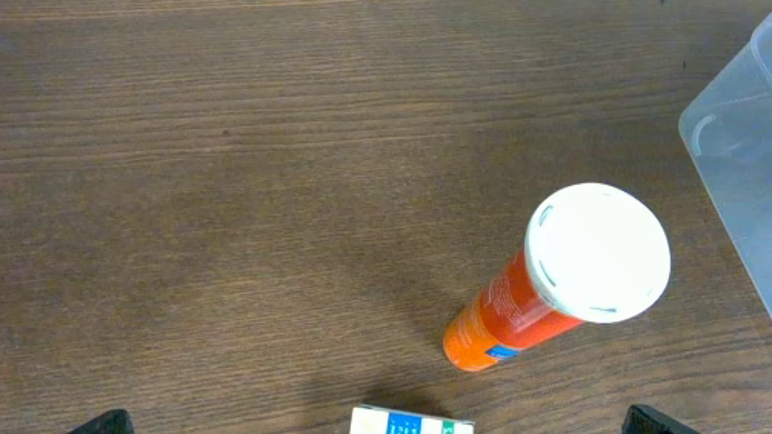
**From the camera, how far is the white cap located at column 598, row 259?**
11.6cm

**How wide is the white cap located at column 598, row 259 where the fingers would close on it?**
3.4cm

